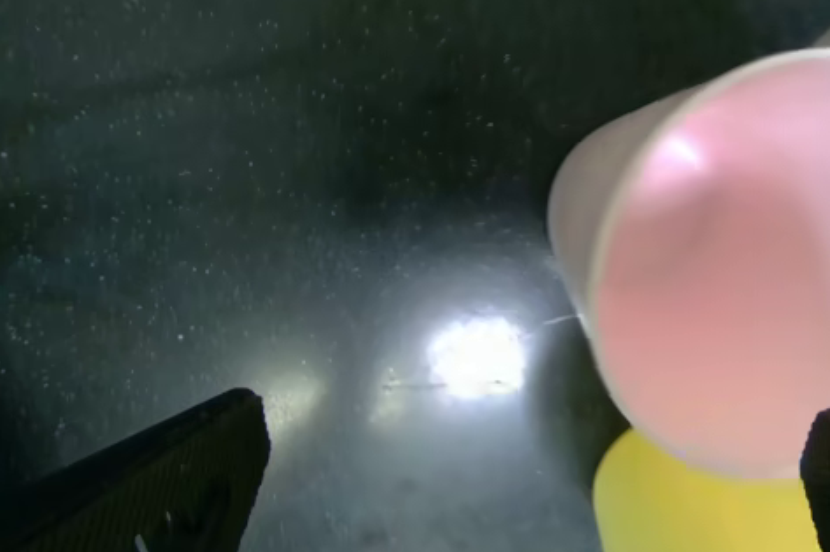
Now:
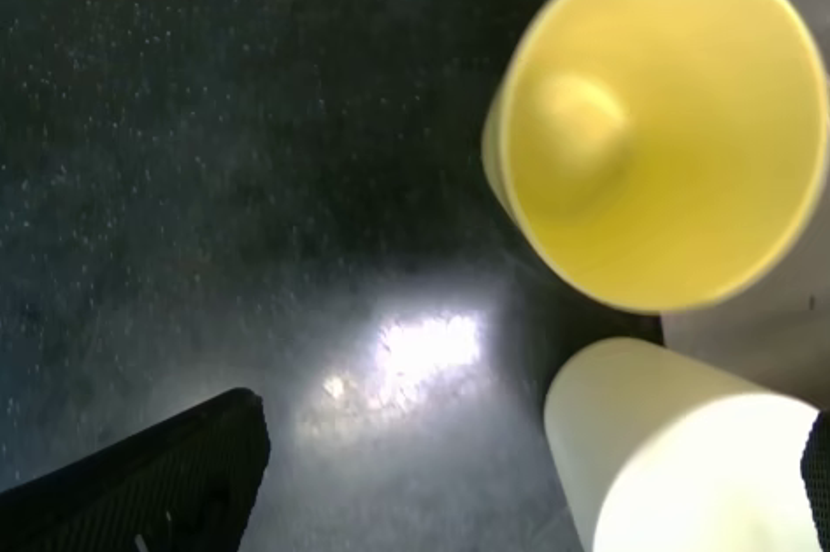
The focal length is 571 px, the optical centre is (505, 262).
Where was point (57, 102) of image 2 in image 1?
hidden
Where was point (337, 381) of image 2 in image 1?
out of view
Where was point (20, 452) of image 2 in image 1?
out of view
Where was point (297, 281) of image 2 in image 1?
out of view
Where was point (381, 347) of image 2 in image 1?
out of view
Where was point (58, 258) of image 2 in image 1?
out of view
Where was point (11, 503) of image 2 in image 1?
on the gripper
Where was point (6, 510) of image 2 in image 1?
on the gripper
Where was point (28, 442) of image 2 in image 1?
out of view
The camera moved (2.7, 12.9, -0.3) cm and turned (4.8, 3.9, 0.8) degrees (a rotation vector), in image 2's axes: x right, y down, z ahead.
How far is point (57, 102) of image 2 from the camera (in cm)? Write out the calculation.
In image 1: hidden, so can't triangulate
Depth: about 16.5 cm
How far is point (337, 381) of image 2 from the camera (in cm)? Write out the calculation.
In image 1: out of view, so can't triangulate
Depth: about 19.7 cm
